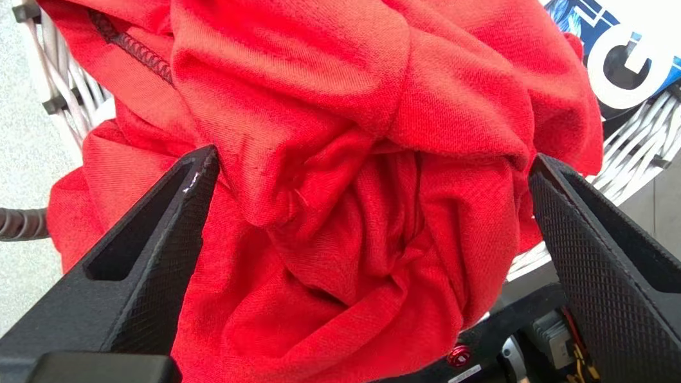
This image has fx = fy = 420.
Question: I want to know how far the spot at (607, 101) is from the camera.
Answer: 22 cm

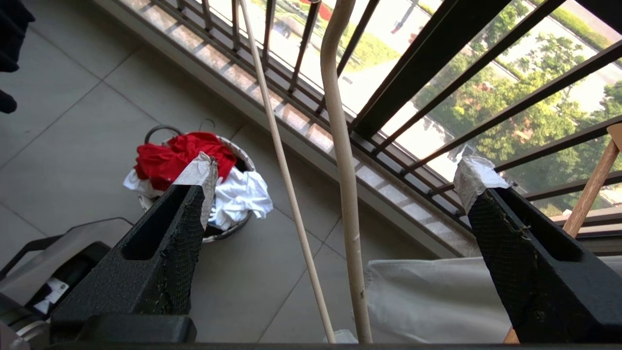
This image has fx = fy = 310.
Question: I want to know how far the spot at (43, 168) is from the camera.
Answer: 127 cm

